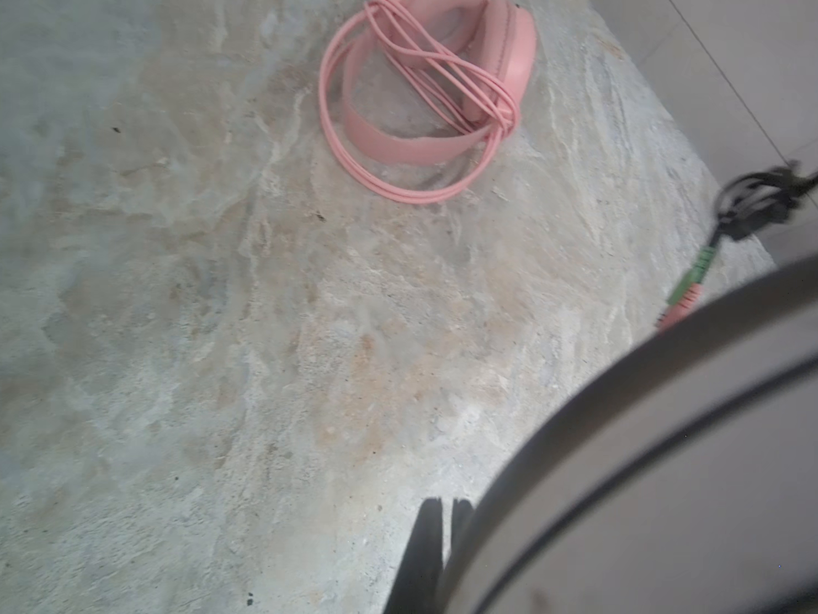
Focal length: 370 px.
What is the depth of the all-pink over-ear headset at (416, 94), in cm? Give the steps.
Real size ≈ 20.9 cm
Edges: (345, 168), (507, 0)
Size in pixels = √((507 - 345)² + (168 - 0)²) = 233 px
Depth = focal length · real size / size in pixels = 370 · 20.9 / 233 = 33.2 cm
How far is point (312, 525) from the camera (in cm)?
27.8
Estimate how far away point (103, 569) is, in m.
0.236
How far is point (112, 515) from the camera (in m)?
0.244
